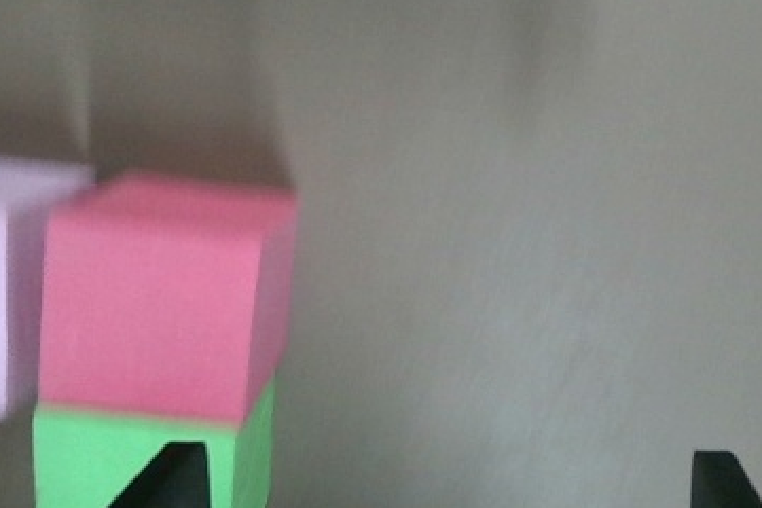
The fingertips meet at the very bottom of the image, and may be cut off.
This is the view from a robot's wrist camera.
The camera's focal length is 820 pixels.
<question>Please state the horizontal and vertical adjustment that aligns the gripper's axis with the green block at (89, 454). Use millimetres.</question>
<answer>left: 114 mm, down: 26 mm</answer>
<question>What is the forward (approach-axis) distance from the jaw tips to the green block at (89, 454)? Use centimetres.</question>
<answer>7.7 cm</answer>
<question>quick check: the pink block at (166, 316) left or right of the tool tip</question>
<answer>left</answer>
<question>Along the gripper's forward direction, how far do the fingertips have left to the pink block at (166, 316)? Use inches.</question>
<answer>3.0 in</answer>
